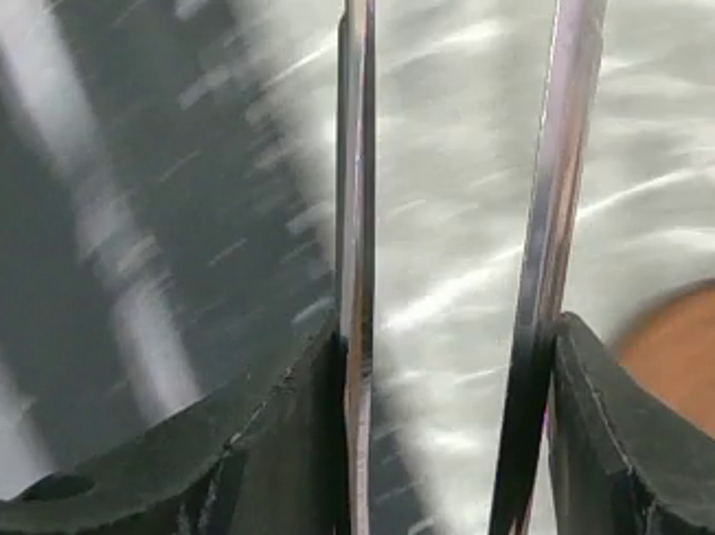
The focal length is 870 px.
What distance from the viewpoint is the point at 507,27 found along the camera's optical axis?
10.43 inches

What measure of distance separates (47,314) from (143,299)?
0.03 meters

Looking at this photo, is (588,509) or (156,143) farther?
(156,143)

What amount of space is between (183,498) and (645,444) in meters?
0.04

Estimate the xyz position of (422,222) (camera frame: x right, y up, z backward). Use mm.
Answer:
(22, 15, -285)

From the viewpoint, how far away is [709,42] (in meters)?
0.26

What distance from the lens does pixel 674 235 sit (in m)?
0.28

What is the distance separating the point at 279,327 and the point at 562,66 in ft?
0.42

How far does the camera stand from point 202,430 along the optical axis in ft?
0.31

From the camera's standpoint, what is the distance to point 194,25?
0.876 ft

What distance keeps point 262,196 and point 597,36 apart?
0.390ft

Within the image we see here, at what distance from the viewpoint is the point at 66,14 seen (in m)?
0.27

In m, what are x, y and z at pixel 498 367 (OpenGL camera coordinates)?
(0.050, -0.035, -0.300)

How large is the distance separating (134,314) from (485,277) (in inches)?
4.54

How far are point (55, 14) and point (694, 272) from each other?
0.22m

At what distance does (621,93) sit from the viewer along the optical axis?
0.27 metres

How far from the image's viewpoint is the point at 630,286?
289 millimetres

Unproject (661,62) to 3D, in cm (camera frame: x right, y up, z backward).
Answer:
(9.8, 6.6, -26.6)

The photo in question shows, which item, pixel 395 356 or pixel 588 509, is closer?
pixel 588 509

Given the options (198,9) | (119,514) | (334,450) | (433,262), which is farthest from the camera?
(433,262)

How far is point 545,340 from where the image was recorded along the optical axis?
0.13m

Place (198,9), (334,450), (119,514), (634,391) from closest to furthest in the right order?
1. (119,514)
2. (634,391)
3. (334,450)
4. (198,9)

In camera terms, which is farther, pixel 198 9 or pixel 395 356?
pixel 395 356
